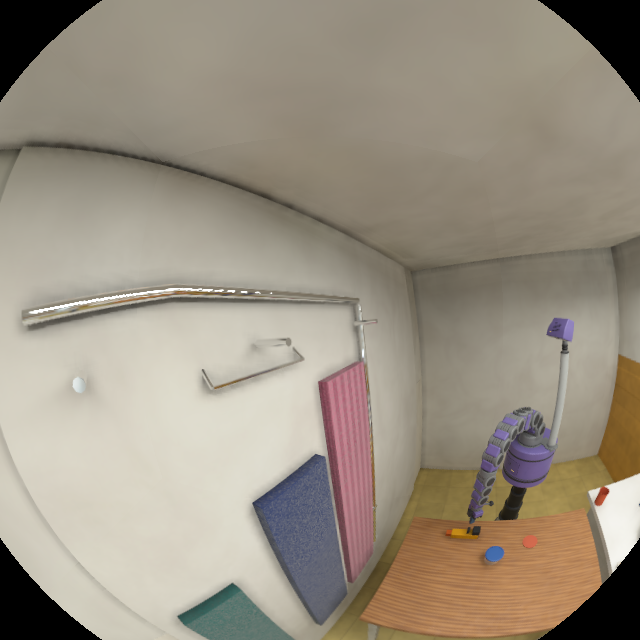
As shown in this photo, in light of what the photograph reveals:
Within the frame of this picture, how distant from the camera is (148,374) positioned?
1.110 ft

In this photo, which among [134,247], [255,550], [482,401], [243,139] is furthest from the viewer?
[482,401]

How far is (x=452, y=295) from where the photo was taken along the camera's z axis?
2.239 m

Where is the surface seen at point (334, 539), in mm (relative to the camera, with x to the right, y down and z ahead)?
(61, 928, 675)

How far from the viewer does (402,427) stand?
1.638m

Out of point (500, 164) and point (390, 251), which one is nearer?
point (500, 164)

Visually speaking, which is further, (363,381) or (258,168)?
(363,381)

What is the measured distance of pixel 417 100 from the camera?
0.281m

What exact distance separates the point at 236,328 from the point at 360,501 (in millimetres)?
1014

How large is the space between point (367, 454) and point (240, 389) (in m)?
0.780

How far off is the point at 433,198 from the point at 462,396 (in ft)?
7.634

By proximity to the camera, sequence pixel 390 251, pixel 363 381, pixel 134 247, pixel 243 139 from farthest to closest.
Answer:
pixel 390 251 → pixel 363 381 → pixel 243 139 → pixel 134 247

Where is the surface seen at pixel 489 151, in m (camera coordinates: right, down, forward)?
(0.465, -0.462, 0.399)

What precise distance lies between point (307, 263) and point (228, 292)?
37.4 cm

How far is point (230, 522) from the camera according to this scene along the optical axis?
1.306 ft

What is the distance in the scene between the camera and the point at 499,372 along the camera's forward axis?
1.971m

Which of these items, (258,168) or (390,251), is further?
(390,251)

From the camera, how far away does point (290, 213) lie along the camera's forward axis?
0.735 meters

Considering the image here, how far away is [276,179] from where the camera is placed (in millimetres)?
560

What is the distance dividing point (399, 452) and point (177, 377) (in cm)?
175.4

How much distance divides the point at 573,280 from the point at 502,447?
2239 mm

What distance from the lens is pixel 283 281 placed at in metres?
0.680

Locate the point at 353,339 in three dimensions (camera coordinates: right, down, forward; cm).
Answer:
(14.8, 8.6, 102.4)
